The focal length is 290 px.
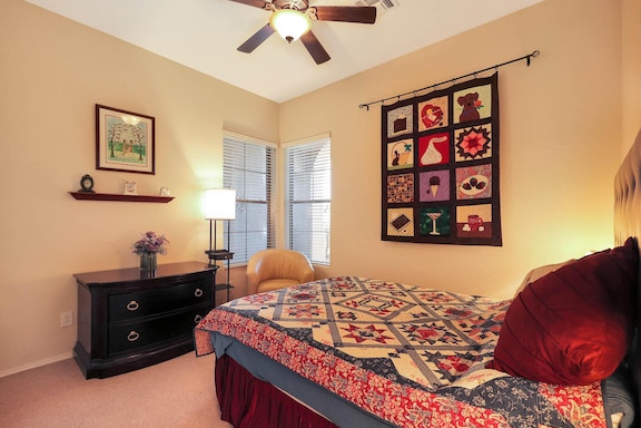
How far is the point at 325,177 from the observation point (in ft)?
12.3

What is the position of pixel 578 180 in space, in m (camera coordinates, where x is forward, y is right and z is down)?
(2.14, 1.86, -0.24)

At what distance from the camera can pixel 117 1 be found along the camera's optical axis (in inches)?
90.2

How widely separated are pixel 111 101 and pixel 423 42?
299 centimetres

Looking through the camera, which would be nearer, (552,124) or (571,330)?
(571,330)

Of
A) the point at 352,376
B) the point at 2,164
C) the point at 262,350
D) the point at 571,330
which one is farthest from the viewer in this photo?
the point at 2,164

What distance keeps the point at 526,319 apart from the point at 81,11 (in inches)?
142

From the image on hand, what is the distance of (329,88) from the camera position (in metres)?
3.64

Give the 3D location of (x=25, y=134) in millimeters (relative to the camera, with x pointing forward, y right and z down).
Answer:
(2261, -2332, -624)

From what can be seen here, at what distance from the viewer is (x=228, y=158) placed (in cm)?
373

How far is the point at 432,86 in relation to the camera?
2779 mm

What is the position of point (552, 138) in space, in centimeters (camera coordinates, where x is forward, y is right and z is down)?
(224, 175, -56)

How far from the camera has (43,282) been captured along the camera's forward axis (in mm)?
2320

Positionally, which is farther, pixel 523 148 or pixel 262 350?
pixel 523 148

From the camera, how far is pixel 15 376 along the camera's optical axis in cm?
214

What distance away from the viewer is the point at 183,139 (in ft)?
10.5

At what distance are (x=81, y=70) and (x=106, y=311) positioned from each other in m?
2.08

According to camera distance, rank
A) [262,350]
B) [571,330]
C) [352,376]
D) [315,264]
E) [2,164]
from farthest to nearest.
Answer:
[315,264], [2,164], [262,350], [352,376], [571,330]

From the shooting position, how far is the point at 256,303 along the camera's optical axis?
187 centimetres

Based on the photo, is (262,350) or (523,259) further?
(523,259)

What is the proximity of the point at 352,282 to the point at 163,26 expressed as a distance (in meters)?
2.81

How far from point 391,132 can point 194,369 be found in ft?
9.37

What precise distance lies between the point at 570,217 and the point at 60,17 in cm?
437
